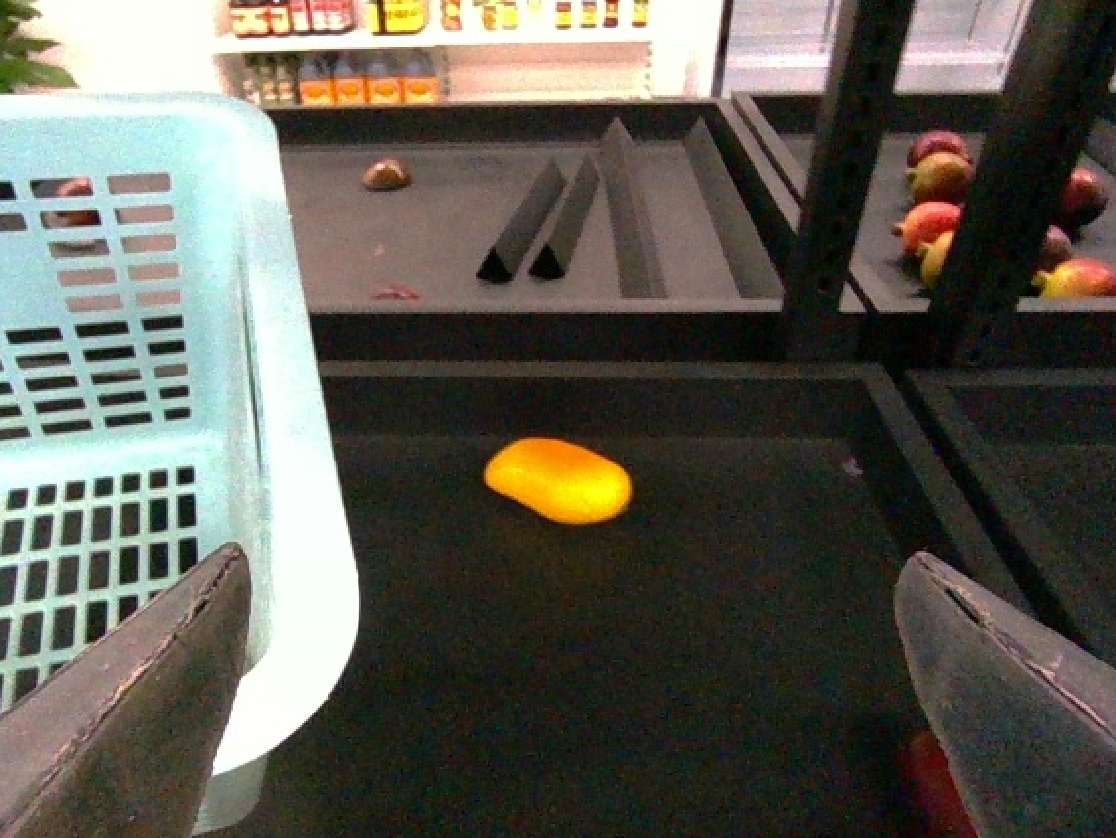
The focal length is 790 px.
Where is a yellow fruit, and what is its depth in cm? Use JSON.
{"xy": [567, 481], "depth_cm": 64.0}
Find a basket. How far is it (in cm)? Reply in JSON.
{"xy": [101, 400], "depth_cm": 41.4}
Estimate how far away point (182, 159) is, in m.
0.338
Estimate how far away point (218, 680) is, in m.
0.089
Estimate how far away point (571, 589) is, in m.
0.590
